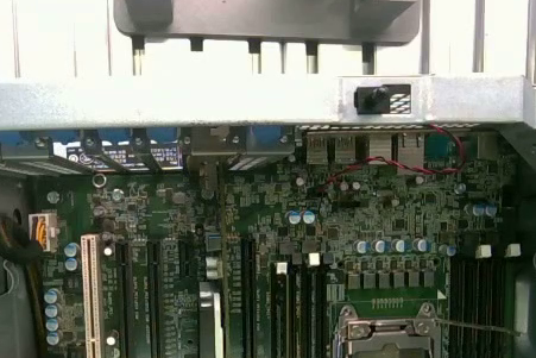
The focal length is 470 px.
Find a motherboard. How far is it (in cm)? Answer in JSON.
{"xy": [340, 289], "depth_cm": 31.6}
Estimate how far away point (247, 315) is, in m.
0.31
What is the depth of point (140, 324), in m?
0.31
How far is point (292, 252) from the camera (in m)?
0.30
